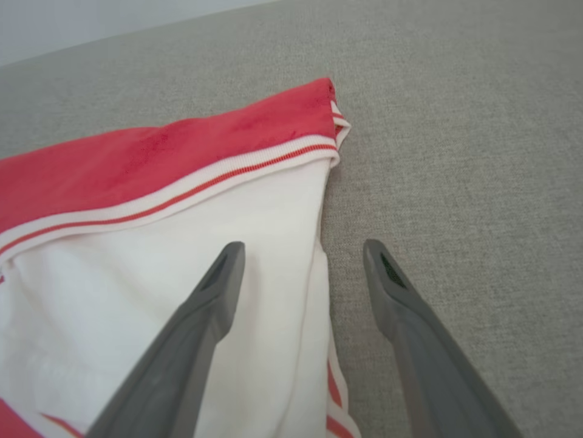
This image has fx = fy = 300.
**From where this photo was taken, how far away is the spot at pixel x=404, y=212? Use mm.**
133 mm

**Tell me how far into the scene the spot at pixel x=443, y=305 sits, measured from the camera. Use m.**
0.111 m

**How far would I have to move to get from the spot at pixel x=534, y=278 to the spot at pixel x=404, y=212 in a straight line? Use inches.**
2.3 in

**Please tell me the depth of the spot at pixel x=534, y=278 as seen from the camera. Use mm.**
109 mm

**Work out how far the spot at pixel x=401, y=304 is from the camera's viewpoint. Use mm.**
78 mm

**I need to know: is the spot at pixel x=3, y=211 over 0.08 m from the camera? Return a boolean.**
true

